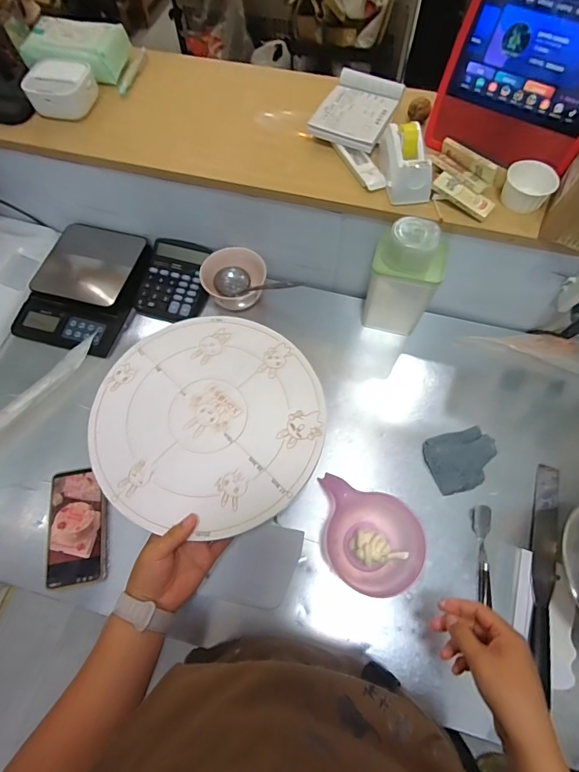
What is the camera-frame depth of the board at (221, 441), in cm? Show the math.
Edge pixels: (87, 428), (324, 428)
True size parallel to the image plane ≈ 29.9 cm
Size in pixels = 324 - 87 = 237 px
Focal length ≈ 410 px
Distance = focal length · true size / size in pixels = 410 · 29.9 / 237 = 51.7 cm
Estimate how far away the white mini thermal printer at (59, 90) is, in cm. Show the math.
Edge pixels: (21, 88), (99, 88)
True size parallel to the image plane ≈ 12.7 cm
Size in pixels = 99 - 21 = 78 px
Distance = focal length · true size / size in pixels = 410 · 12.7 / 78 = 66.8 cm
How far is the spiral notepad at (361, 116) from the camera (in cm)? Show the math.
Edge pixels: (369, 74), (332, 143)
True size parallel to the image plane ≈ 12.4 cm
Size in pixels = √((369 - 332)² + (143 - 74)²) = 78 px
Distance = focal length · true size / size in pixels = 410 · 12.4 / 78 = 65.2 cm
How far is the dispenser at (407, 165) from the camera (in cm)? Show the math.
Edge pixels: (402, 124), (410, 205)
True size parallel to the image plane ≈ 11.5 cm
Size in pixels = √((410 - 402)² + (205 - 124)²) = 81 px
Distance = focal length · true size / size in pixels = 410 · 11.5 / 81 = 58.2 cm
